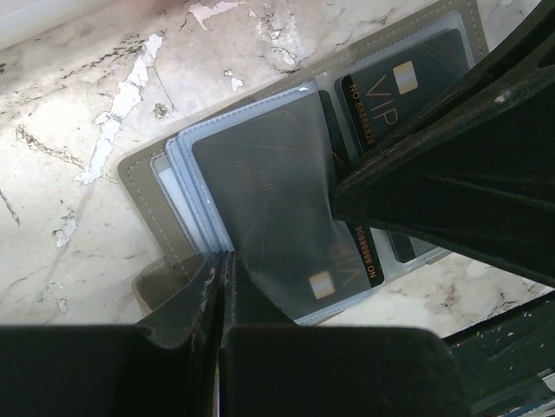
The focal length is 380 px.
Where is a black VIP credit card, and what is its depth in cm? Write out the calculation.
Location: (385, 91)
Edge pixels: (347, 118), (468, 63)
Size in pixels = √((468 − 347)² + (118 − 63)²) = 133 px
True size ≈ 5.8 cm
Distance from the camera = focal length × true size / size in pixels = 380 × 5.8 / 133 = 16.6 cm
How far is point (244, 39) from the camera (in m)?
0.142
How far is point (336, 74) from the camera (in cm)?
15.2
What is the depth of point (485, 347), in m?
0.203
